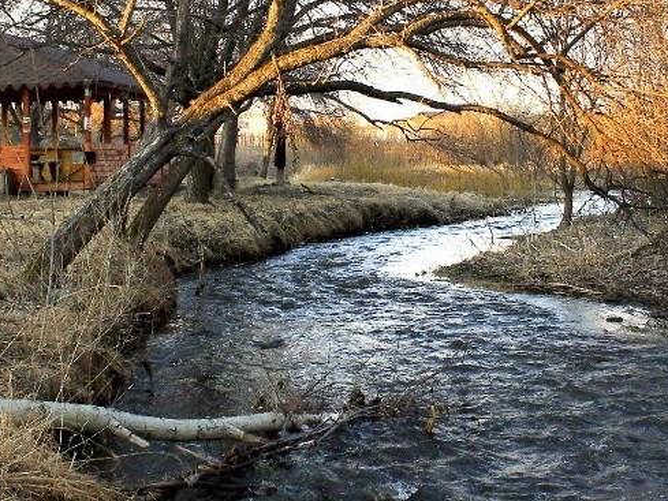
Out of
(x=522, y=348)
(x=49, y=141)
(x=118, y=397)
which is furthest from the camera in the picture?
(x=49, y=141)

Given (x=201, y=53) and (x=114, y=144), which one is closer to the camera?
(x=201, y=53)

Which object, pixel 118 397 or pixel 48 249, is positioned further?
pixel 48 249

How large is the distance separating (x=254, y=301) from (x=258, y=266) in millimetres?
3354

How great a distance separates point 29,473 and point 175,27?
25.1 feet

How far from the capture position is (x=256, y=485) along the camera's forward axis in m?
5.90

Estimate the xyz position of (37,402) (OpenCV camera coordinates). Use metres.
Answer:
(-1.64, 0.83, 5.63)

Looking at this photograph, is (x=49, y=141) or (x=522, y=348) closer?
(x=522, y=348)

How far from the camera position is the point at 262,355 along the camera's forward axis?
9.08 m

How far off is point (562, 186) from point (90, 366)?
11203mm

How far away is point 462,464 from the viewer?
619cm

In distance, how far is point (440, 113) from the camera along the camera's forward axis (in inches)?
373

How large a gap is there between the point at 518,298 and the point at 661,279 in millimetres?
1880

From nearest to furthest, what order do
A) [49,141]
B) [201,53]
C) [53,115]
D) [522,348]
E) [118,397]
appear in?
[118,397], [522,348], [201,53], [53,115], [49,141]

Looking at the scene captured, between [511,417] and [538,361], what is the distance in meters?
1.73

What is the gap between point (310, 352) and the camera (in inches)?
367

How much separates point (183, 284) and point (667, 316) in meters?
6.50

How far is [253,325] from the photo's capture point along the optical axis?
10.6 m

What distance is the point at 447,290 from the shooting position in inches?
510

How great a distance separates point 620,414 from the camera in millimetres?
7070

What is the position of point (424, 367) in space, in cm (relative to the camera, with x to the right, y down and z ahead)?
(81, 103, 863)

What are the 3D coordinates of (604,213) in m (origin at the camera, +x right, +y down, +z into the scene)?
(5.06, -0.68, 17.71)

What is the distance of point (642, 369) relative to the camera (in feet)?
27.3
